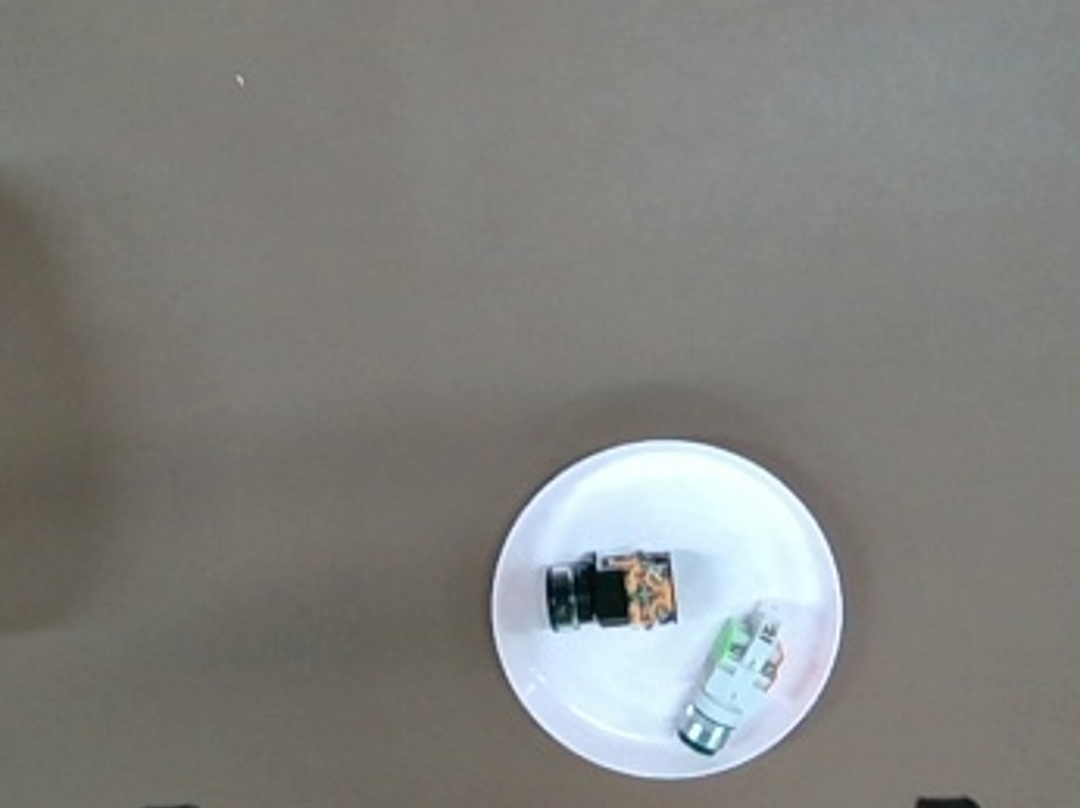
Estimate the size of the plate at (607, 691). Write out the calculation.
Physical size ≈ 18.6 cm
Opposite edges: (491, 609), (841, 609)
Apparent size = 841 - 491 = 350 px
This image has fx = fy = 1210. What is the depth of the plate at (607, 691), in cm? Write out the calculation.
Depth = focal length * physical size / apparent size = 1210 * 18.6 / 350 = 64.3 cm
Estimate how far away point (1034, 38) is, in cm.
61.3
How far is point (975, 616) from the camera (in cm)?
64.9
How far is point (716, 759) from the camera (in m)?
0.647
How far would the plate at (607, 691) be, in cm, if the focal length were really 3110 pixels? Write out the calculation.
Depth = focal length * physical size / apparent size = 3110 * 18.6 / 350 = 165.3 cm
